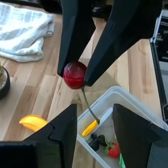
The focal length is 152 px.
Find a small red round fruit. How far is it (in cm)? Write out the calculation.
Location: (75, 74)
Opposite edges: (62, 72), (84, 76)
Size in the image = √((84 − 62)² + (76 − 72)²) = 22 px
Physical size ≈ 1.8 cm
Distance from the camera = focal length × physical size / size in the image = 152 × 1.8 / 22 = 12.4 cm
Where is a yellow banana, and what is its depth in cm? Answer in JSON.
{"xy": [33, 122], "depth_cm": 35.5}
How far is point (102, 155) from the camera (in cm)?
35.0
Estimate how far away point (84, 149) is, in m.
0.35
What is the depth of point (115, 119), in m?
0.10
